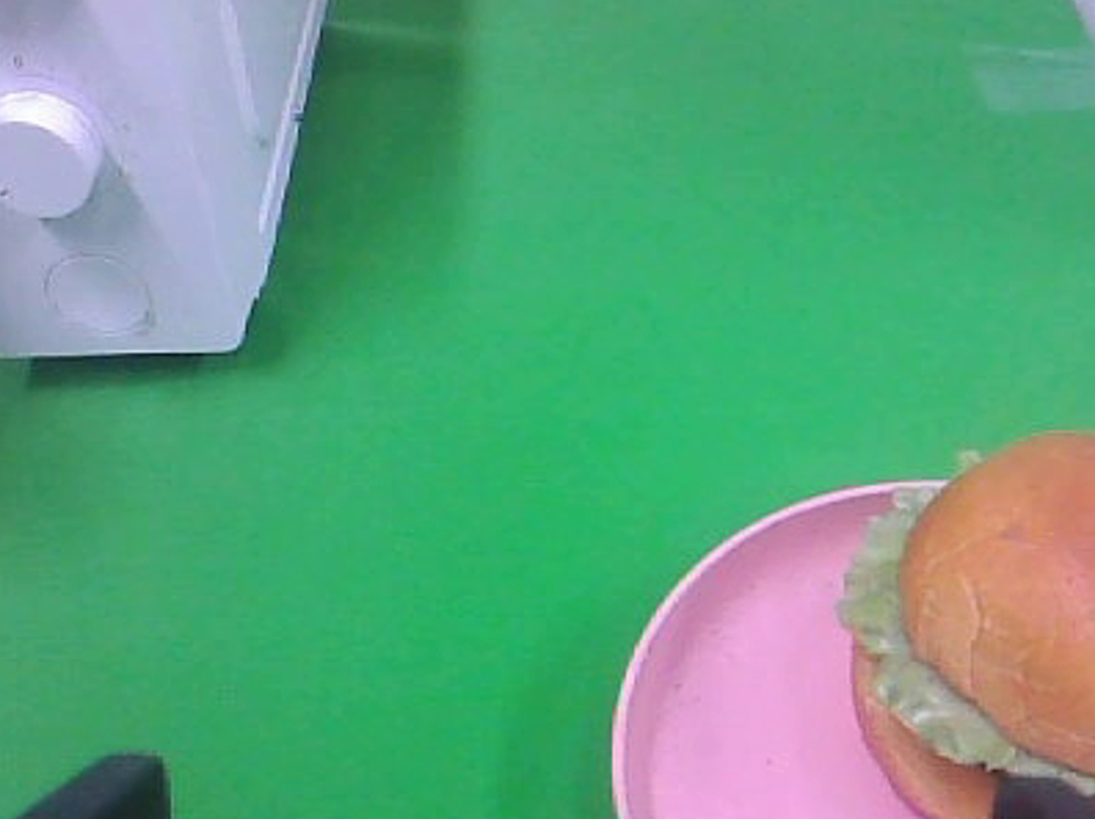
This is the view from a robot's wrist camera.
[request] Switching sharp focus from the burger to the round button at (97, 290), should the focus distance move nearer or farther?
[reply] farther
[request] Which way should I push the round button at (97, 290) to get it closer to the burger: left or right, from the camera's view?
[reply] right
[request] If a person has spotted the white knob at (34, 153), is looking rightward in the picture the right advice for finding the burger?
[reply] yes
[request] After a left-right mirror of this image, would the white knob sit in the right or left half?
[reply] right
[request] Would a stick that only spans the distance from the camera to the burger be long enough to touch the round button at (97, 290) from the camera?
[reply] no
